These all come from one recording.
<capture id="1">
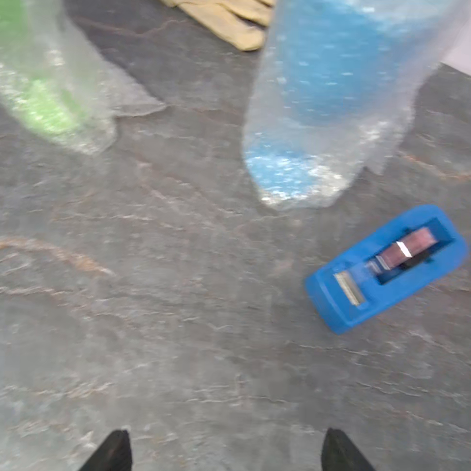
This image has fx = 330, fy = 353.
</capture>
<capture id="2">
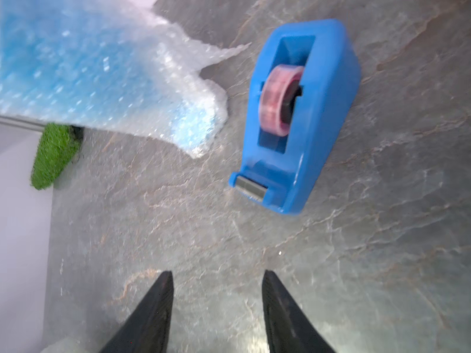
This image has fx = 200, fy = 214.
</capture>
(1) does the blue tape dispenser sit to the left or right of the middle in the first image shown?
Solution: right
